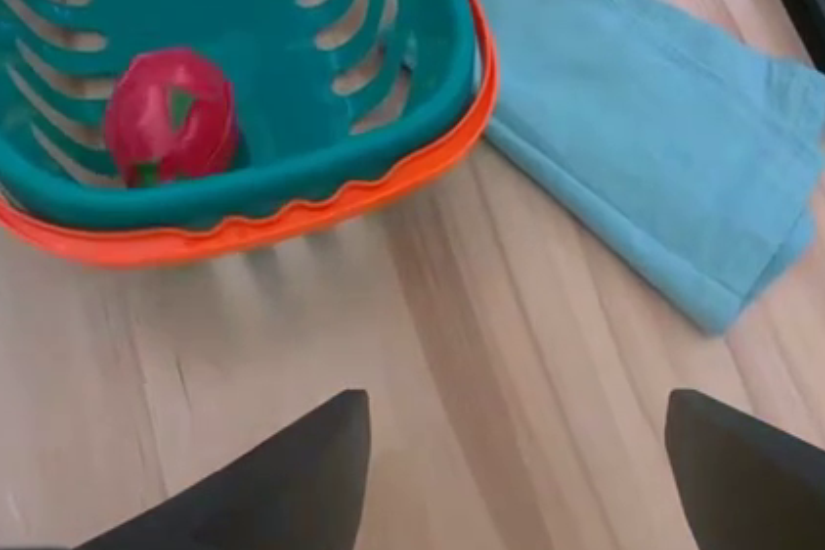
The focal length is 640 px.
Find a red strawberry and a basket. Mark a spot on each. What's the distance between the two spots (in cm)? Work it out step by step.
Red strawberry: at (171, 128), depth ~ 23.3 cm
Basket: at (341, 26), depth ~ 30.7 cm
Difference in the image plane ~ 8.4 cm
Depth difference = 30.7 - 23.3 = 7.4 cm
Total distance = sqrt(difference in the image plane**2 + depth difference**2) = sqrt(8.4**2 + 7.4**2) = 11.2 cm
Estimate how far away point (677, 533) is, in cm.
27.8
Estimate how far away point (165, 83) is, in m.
0.236
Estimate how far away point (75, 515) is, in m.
0.233
